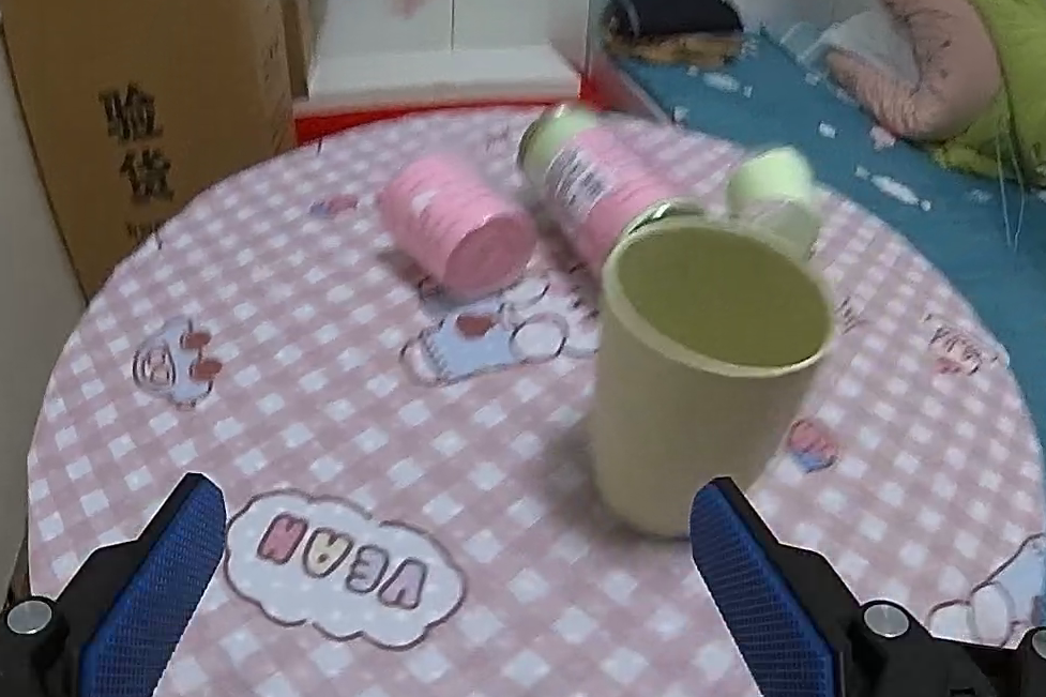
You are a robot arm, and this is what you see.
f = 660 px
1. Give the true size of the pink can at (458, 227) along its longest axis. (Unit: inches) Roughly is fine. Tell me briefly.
Around 3 inches, longest side.
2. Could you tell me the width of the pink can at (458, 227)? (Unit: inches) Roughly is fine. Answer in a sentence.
It's about 2 inches across.
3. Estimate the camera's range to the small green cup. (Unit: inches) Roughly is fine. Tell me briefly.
Maybe 14 inches.
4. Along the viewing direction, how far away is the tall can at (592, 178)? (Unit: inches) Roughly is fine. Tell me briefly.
Looks like 13 inches.
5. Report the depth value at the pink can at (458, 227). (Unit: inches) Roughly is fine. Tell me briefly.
Looks like 13 inches.
